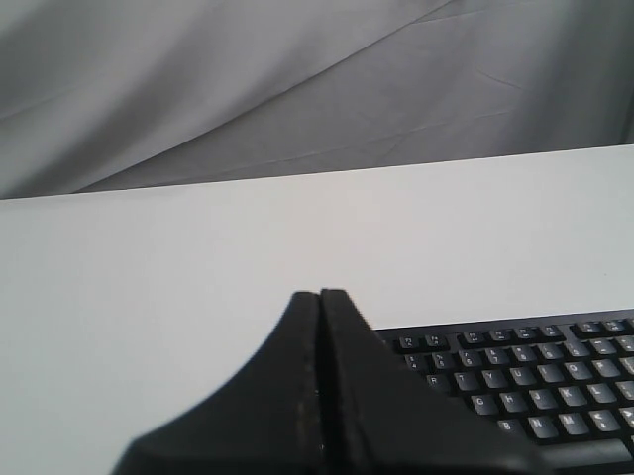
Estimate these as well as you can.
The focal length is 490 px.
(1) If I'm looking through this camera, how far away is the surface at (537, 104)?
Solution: 107.9 centimeters
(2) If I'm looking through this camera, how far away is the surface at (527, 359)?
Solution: 33.4 centimeters
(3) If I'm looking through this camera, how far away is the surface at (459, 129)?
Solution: 110.3 centimeters
